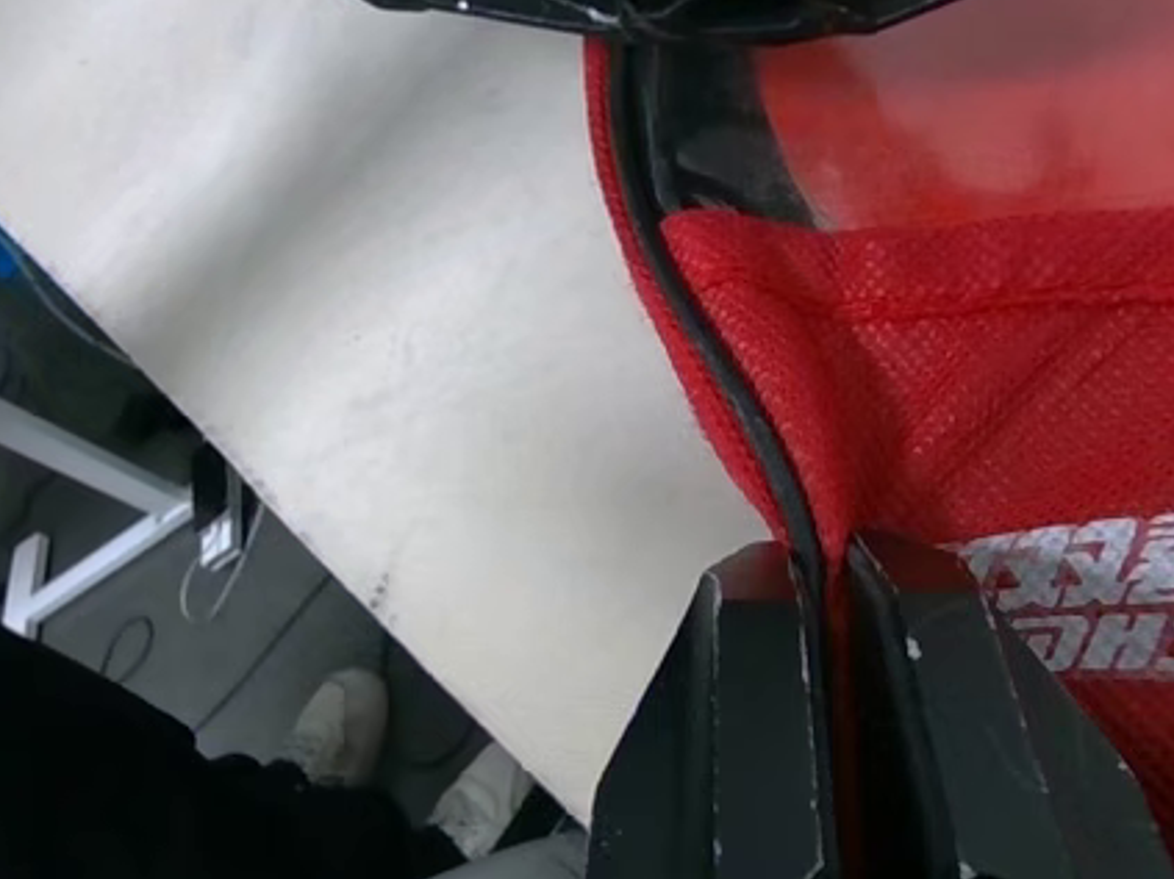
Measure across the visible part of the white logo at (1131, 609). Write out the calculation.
True size ≈ 1.4 cm
Endpoints: (1116, 520), (1143, 676)
Size in pixels = √((1143 - 1116)² + (676 - 520)²) = 158 px
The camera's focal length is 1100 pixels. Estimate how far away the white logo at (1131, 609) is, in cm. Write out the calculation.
Distance from the camera = focal length × true size / size in pixels = 1100 × 1.4 / 158 = 9.7 cm
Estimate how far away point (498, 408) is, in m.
0.18
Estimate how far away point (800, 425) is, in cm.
10.4
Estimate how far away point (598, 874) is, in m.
0.06
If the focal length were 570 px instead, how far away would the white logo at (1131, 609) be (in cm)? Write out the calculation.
Distance from the camera = focal length × true size / size in pixels = 570 × 1.4 / 158 = 5.1 cm
